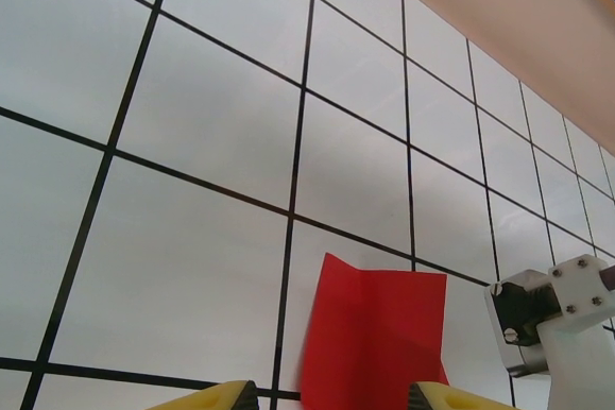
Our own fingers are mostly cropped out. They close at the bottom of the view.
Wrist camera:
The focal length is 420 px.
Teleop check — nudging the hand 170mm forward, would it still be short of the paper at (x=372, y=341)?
no

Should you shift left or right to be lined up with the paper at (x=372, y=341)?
right

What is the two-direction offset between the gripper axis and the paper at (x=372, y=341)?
24mm to the right, then 88mm down

